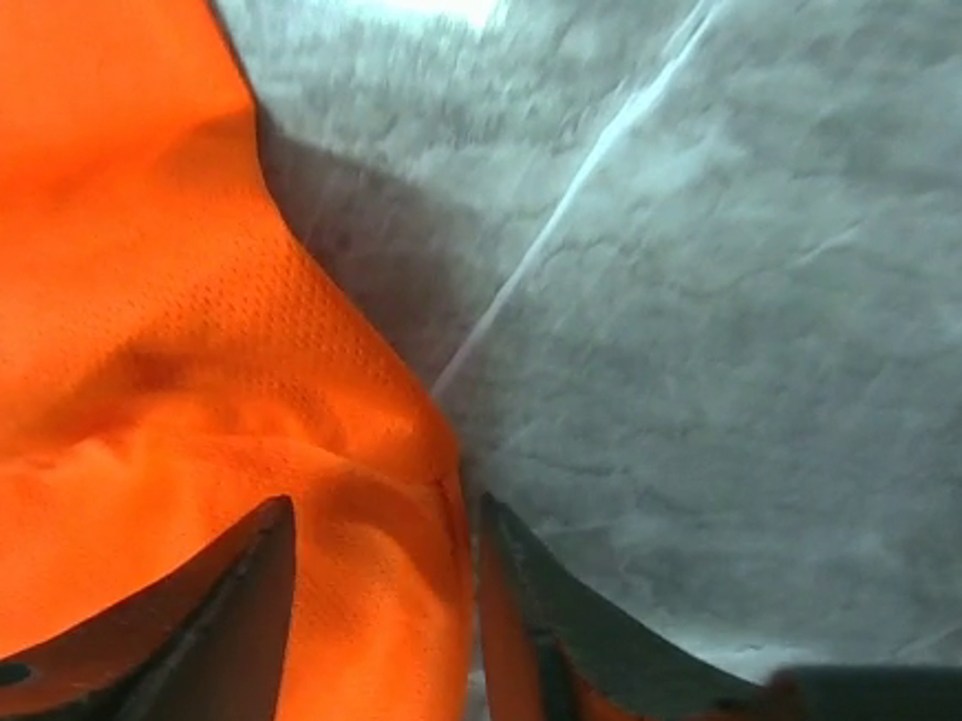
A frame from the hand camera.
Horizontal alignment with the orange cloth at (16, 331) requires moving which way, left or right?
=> left
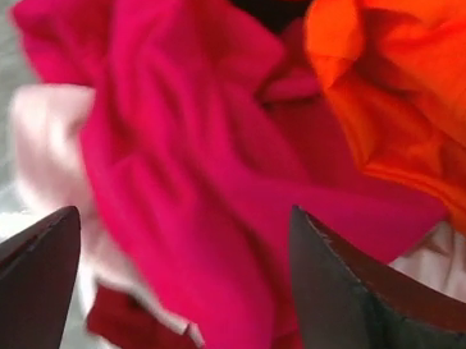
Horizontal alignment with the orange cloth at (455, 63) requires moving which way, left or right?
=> right
